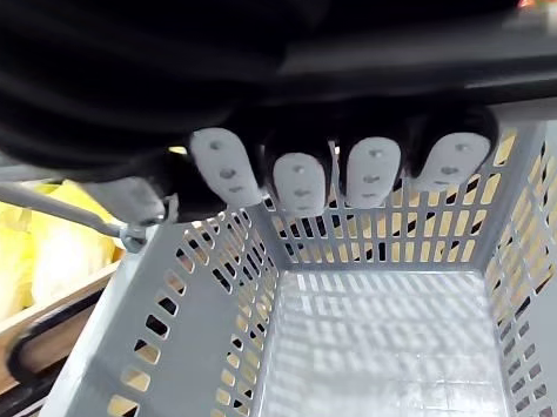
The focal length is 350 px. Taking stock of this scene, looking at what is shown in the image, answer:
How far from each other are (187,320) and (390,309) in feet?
0.697

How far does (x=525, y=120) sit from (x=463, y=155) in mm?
15

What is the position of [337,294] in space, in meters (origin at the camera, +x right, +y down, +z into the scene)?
(0.065, 0.094, 0.381)

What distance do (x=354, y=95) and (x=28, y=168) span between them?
7.1 cm

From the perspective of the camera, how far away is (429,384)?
0.998 ft

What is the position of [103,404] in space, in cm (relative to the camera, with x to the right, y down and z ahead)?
(-7.8, 8.8, 16.3)

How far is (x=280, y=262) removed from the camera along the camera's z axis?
0.409 metres

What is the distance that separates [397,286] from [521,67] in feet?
1.110

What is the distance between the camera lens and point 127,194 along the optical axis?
8.5 cm

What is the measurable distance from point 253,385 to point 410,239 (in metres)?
0.213

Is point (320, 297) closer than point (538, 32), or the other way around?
point (538, 32)

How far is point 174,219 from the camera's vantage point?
98mm

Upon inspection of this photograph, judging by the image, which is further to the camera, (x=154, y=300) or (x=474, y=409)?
(x=474, y=409)

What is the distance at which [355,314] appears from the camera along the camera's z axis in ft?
1.187

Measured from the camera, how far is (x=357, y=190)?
0.084 m

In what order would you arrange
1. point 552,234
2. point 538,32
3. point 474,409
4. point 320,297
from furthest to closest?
point 320,297 > point 474,409 > point 552,234 > point 538,32

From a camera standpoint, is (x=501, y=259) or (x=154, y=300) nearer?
(x=154, y=300)

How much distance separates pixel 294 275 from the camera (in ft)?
1.335

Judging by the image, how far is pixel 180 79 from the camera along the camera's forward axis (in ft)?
0.198

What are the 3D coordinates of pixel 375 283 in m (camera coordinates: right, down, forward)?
(0.105, 0.082, 0.377)

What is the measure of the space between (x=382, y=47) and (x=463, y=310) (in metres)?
0.342

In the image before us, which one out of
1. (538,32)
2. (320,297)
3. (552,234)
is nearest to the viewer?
(538,32)

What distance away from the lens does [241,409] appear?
30.3 cm
